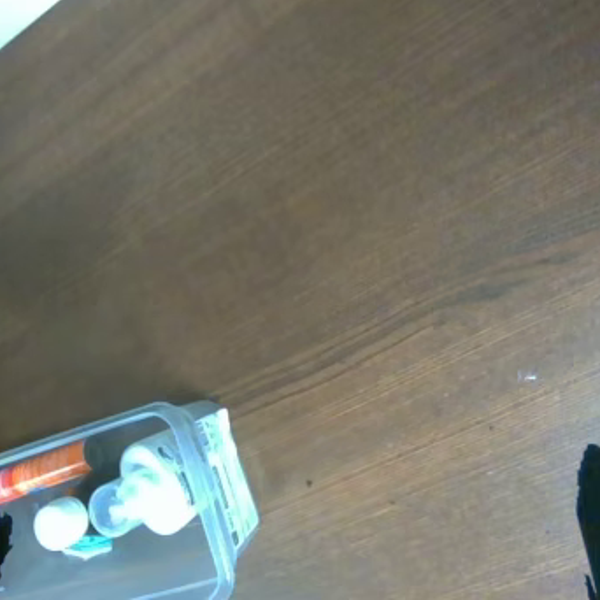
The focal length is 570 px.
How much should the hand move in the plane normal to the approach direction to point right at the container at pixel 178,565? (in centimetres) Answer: The gripper should go 6.9 centimetres to the left and 33.6 centimetres down.
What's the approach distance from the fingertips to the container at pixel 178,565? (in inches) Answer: 10.1 inches more.
